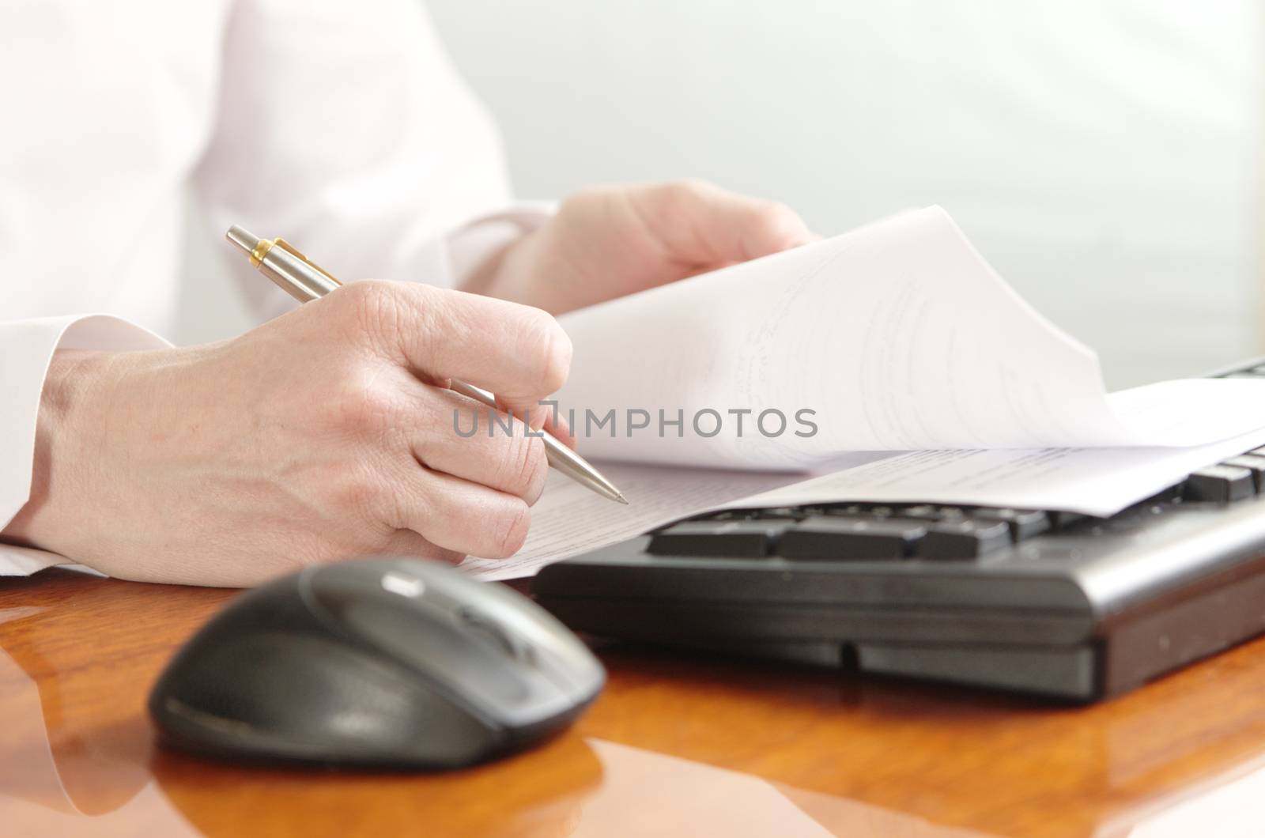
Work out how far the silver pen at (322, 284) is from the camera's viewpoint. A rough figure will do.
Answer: around 57 centimeters
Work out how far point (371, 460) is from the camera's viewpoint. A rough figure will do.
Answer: around 49 centimeters
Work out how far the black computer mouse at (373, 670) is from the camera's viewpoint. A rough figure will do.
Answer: around 35 centimeters
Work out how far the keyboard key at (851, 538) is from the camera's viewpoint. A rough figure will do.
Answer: around 39 centimeters
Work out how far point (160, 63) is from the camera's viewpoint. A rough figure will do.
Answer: around 80 centimeters
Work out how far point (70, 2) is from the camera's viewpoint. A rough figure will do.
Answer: around 74 centimeters
